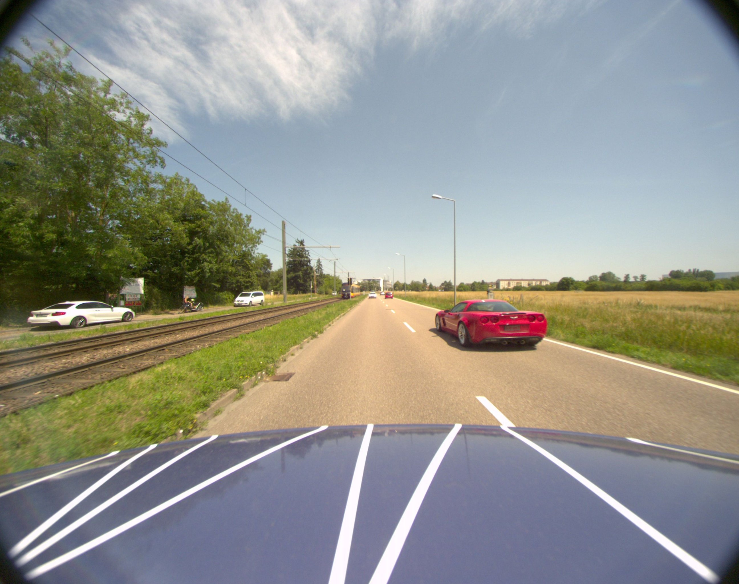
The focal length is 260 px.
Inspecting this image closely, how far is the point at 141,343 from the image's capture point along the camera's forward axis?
30.5 ft

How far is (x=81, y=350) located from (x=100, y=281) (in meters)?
12.4

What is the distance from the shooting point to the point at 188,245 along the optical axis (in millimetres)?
25111

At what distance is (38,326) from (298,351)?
15366 millimetres

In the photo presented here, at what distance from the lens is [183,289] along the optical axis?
25.8 metres

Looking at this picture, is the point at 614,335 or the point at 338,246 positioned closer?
the point at 614,335

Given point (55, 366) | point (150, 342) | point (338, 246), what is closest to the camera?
point (55, 366)

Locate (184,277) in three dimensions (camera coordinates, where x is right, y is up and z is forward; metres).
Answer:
(-17.92, 1.70, 24.97)

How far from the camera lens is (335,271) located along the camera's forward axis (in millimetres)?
79389

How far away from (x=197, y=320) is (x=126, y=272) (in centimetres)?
871

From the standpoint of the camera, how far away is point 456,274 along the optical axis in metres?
19.4

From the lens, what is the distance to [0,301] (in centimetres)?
1339

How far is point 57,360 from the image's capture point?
6.90m

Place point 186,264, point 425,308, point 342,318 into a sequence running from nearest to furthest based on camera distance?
point 342,318 → point 425,308 → point 186,264

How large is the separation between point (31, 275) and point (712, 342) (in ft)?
89.1

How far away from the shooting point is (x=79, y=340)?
9652 millimetres

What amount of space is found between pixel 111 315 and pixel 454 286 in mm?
22017

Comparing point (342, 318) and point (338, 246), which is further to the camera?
point (338, 246)

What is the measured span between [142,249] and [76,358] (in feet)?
54.6

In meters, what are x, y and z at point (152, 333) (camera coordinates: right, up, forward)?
(-9.68, -1.71, 11.49)

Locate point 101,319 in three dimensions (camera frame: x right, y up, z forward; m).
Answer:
(-15.31, -1.40, 14.77)

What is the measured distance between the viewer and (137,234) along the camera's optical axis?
68.5 feet
